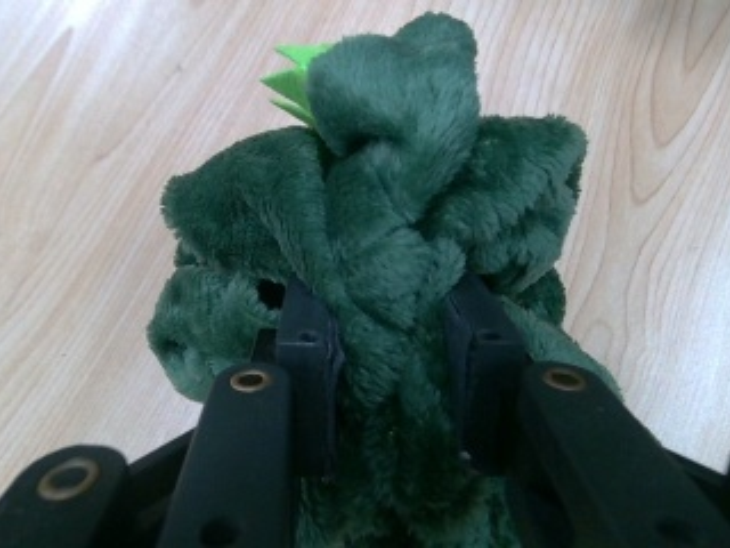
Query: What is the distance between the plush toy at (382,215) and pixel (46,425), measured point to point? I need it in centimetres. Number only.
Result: 18.1
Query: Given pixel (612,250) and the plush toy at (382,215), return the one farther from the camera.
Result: pixel (612,250)
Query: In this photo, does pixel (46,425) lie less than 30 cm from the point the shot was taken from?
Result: yes
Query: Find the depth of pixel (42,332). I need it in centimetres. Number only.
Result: 19.7
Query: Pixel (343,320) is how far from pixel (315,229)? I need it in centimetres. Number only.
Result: 1.7
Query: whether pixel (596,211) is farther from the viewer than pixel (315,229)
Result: yes
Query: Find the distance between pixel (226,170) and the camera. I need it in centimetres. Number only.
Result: 10.0
